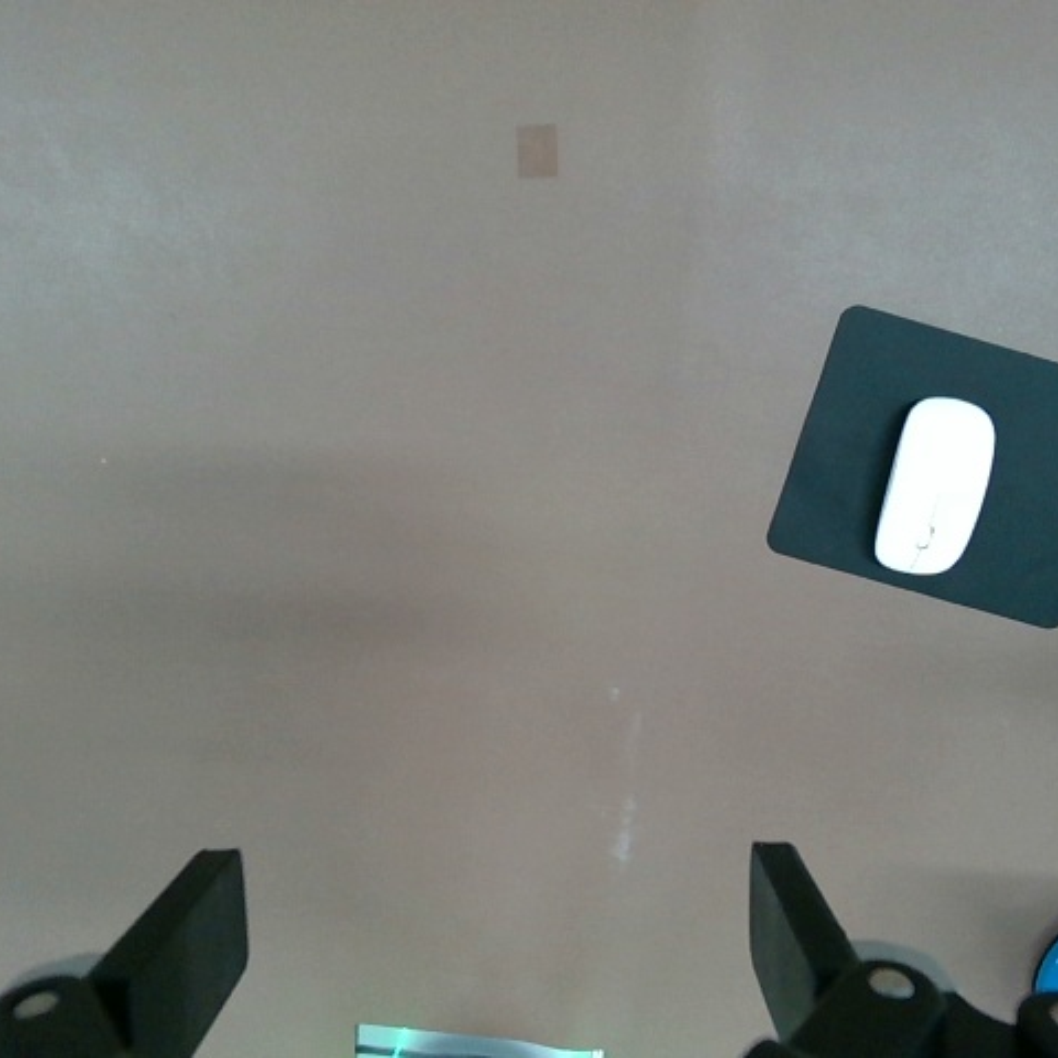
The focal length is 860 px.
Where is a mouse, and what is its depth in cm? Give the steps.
Pixel: (942, 461)
Edge pixels: (915, 573), (959, 400)
Span in the image = sqrt((959 - 915)^2 + (573 - 400)^2) = 179 px
Physical span: about 11.0 cm
Distance = focal length * physical span / span in the image = 860 * 11.0 / 179 = 52.8 cm
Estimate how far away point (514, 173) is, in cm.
51.5
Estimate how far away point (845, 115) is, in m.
0.50
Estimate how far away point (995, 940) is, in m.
0.62
